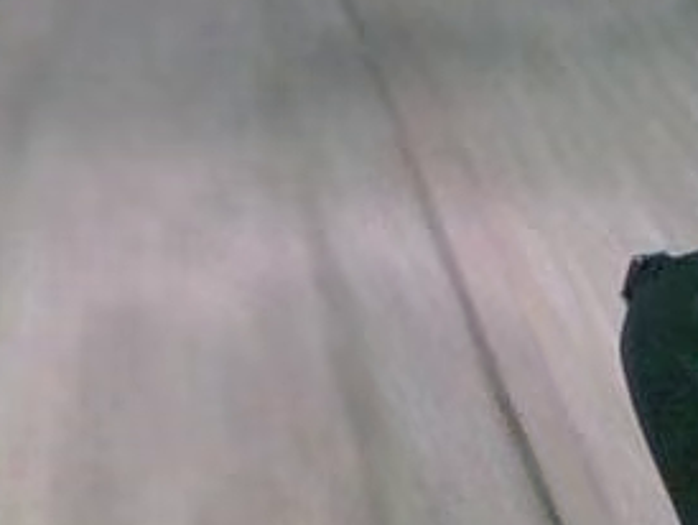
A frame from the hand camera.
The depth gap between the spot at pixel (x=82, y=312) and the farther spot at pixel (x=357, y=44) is 5.2 centimetres.
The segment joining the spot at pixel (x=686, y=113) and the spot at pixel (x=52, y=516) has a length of 17.2 centimetres.
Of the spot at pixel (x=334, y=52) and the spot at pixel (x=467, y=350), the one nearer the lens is the spot at pixel (x=467, y=350).
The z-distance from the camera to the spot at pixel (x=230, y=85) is 28.3 centimetres.
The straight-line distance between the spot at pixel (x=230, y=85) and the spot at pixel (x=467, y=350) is 10.9 centimetres.
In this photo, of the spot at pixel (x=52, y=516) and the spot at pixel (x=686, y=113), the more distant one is the spot at pixel (x=686, y=113).
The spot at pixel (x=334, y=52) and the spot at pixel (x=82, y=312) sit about 10.4 centimetres from each other.
